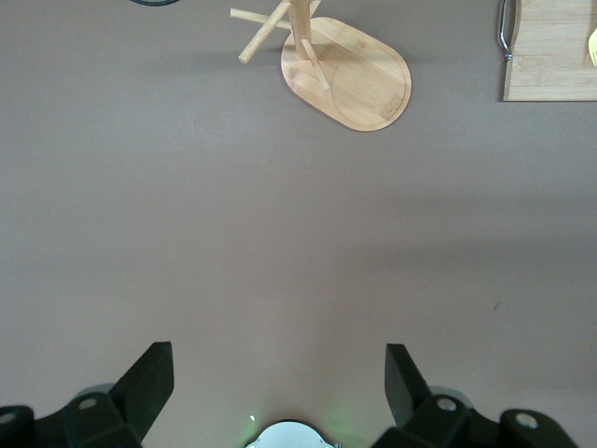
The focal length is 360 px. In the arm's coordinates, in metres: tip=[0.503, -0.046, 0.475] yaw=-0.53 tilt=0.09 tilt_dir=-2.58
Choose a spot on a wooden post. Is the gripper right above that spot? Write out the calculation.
Wooden post: pixel (299, 27)
Spot straight below the gripper: (307, 217)
Offset right in the picture: about 0.000 m
Offset up in the picture: about 0.254 m
Picture right, in the arm's axes = (cos(yaw), sin(yaw)) = (cos(-0.53), sin(-0.53)) = (0.863, -0.506)
Picture up, in the arm's axes = (-sin(yaw), cos(yaw)) = (0.506, 0.863)
Move = offset right * picture right + offset up * picture up = 0.000 * (0.863, -0.506) + 0.254 * (0.506, 0.863) = (0.129, 0.219) m
Target = tip + move = (0.503, -0.046) + (0.129, 0.219) = (0.632, 0.173) m
Distance to move = sqrt(0.129^2 + 0.219^2) = 0.254 m
Lined up (within 0.02 m)? 0.254 >= 0.02, so no
